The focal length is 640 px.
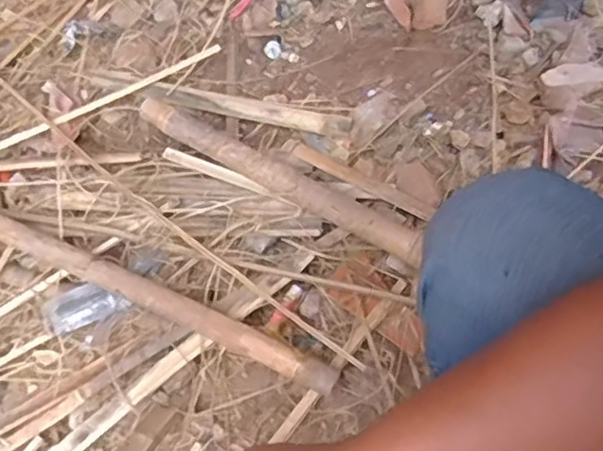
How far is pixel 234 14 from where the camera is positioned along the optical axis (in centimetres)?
109.6

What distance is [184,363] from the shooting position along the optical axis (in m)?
0.85

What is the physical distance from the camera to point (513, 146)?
34.50 inches

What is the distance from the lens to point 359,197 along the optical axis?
2.898 ft

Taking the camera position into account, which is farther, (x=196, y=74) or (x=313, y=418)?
(x=196, y=74)

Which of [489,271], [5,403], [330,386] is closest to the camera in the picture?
[489,271]

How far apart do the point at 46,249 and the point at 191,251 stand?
0.18m

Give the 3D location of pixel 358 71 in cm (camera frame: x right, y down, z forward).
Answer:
(9.3, -25.2, 102.7)

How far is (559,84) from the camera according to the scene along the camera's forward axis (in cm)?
88.6

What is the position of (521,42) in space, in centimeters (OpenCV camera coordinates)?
(34.9, -29.2, 97.8)

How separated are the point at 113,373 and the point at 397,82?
0.59m

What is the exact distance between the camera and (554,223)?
16.48 inches

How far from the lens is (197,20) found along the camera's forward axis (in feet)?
3.57

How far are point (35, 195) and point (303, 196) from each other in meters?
0.41

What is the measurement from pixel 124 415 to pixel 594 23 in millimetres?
887

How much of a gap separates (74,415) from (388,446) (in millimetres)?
591

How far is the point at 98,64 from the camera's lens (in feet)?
3.49

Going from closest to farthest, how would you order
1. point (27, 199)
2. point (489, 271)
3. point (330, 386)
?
1. point (489, 271)
2. point (330, 386)
3. point (27, 199)

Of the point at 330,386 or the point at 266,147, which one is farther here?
the point at 266,147

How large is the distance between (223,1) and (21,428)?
716 millimetres

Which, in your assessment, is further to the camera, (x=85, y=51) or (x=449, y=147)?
(x=85, y=51)

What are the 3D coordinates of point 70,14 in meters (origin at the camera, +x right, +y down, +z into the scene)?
(-0.392, -0.362, 1.116)

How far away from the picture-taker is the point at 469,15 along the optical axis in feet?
3.41
